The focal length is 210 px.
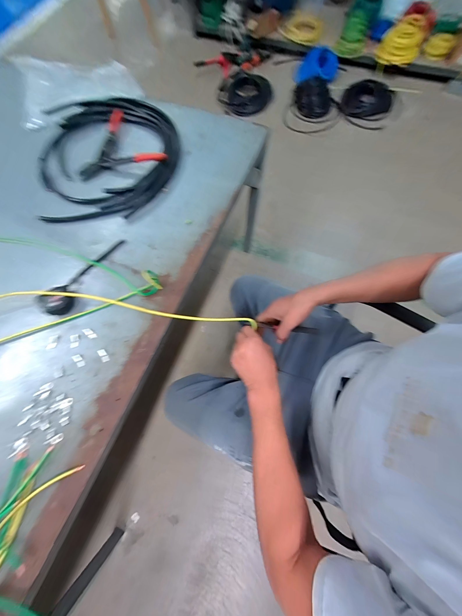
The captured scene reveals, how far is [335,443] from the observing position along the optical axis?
1.134 ft

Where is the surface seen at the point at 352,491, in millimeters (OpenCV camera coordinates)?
(147, 222, 256)

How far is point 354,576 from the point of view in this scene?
220 mm

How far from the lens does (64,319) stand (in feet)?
1.569

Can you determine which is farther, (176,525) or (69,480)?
(176,525)

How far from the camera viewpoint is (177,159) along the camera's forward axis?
61.1cm

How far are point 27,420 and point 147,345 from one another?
261 millimetres

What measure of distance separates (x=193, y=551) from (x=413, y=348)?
111.7 centimetres

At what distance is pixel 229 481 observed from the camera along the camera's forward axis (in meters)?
0.907

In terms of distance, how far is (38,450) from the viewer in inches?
15.57

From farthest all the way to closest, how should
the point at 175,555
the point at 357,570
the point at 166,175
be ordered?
1. the point at 175,555
2. the point at 166,175
3. the point at 357,570

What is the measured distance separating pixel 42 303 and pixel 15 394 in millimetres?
190

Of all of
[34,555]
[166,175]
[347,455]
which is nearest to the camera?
[347,455]

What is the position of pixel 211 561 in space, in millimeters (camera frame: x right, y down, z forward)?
(-75, 987, 825)

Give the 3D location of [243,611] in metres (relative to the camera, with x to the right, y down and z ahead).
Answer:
(0.044, 1.111, 0.776)

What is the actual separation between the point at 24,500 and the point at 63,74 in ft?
4.189

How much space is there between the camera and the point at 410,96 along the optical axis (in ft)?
5.278

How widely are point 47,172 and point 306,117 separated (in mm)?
1750

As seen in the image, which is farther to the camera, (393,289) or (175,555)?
(175,555)

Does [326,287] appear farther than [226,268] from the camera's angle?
No

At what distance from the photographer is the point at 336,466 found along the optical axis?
0.313 meters

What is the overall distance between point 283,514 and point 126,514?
942 millimetres

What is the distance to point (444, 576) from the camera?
0.516 ft
